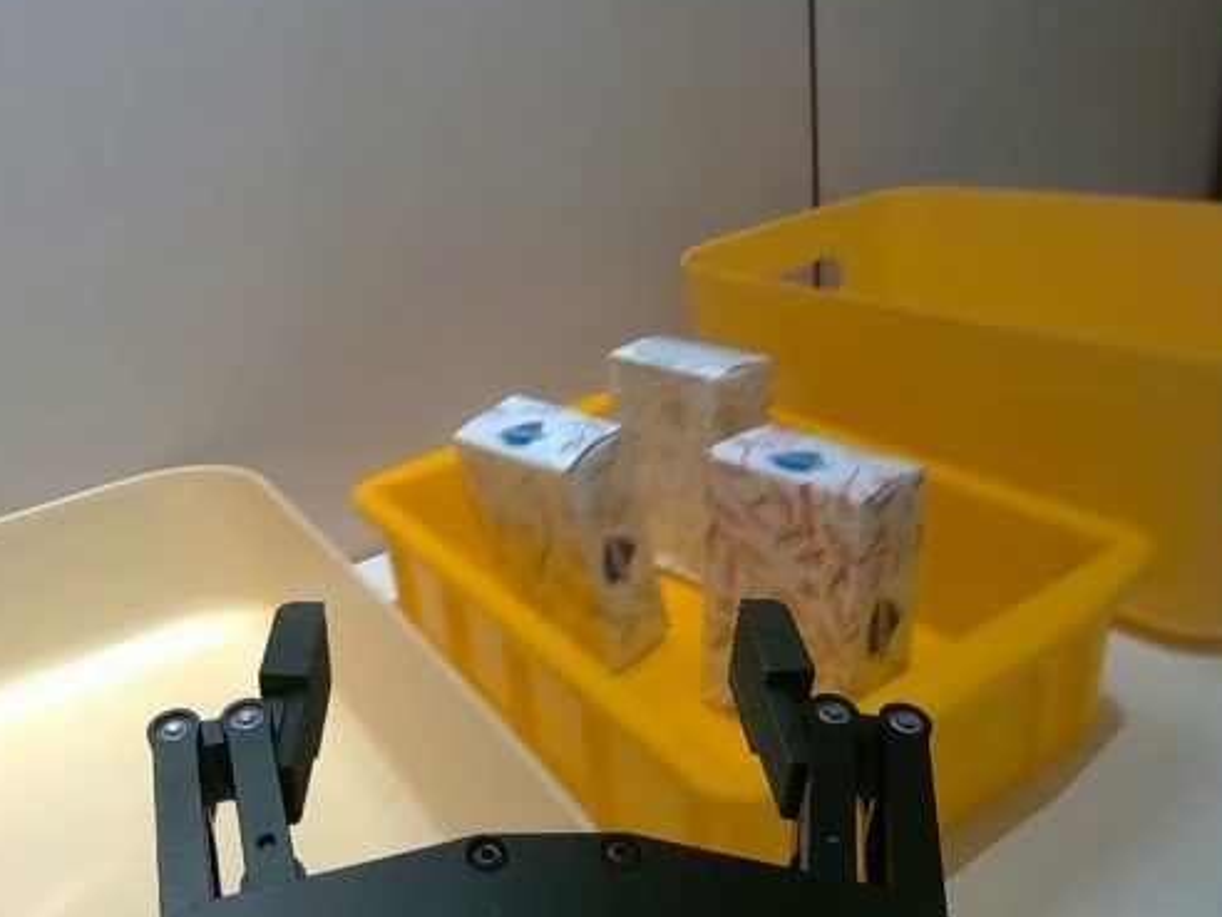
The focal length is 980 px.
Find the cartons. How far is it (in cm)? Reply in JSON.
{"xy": [557, 523], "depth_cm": 35.2}
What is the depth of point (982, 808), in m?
0.302
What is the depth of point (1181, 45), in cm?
72.6
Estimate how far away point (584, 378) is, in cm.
55.5
